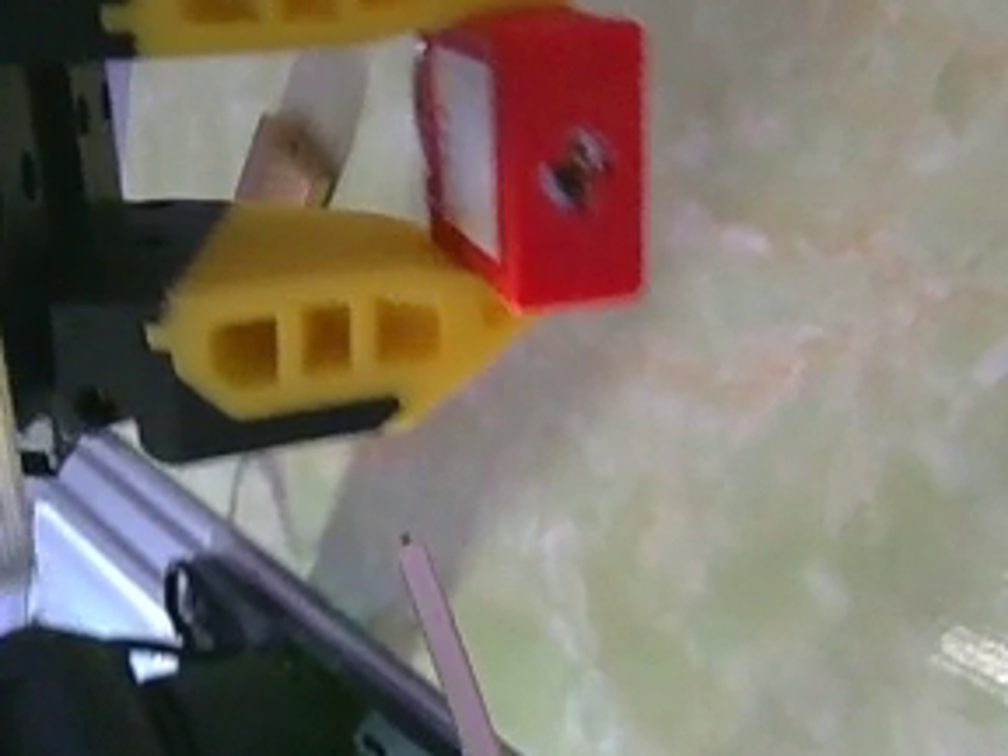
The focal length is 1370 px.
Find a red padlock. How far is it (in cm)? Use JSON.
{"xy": [533, 92], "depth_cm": 17.8}
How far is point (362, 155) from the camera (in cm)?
51.0
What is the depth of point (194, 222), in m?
0.225
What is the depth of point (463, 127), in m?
0.196
